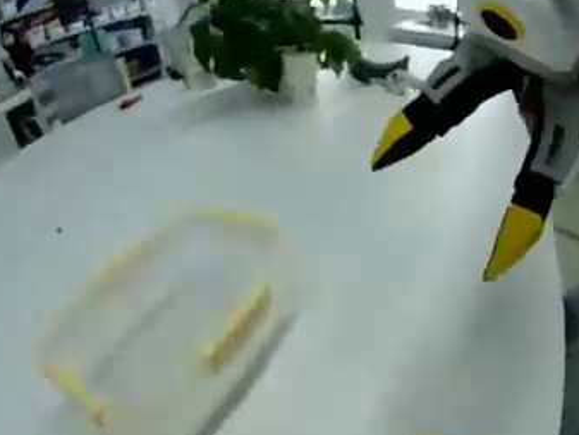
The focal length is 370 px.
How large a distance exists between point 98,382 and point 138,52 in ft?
18.136

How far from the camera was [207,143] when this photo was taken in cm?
60.9

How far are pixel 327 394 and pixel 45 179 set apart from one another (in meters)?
0.634

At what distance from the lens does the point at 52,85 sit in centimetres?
202.1

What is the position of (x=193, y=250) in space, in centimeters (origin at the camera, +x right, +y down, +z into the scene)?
(-9.9, 3.3, 36.5)

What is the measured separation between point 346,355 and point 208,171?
349 mm

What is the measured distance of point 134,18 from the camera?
178.06 inches

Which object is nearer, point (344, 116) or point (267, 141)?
point (267, 141)

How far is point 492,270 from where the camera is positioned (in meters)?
0.186

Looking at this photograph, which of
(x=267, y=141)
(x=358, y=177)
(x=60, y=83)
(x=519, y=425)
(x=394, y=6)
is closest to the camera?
(x=519, y=425)

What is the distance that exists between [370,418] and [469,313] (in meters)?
0.135

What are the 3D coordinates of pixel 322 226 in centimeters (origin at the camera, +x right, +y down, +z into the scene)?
(3.5, 0.9, 39.2)

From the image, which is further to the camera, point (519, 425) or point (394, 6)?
point (394, 6)

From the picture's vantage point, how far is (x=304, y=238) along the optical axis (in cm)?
37.4

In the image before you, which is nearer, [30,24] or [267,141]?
[267,141]

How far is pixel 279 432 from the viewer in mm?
205

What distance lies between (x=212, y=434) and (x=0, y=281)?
341mm

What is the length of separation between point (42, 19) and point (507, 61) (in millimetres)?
5395

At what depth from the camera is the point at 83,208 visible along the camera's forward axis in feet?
1.516

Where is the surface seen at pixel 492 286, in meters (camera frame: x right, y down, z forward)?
(0.196, 0.055, 0.307)

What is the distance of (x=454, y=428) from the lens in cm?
19.8

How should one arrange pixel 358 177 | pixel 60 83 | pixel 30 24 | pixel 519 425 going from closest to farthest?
1. pixel 519 425
2. pixel 358 177
3. pixel 60 83
4. pixel 30 24

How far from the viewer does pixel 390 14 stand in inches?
177.68
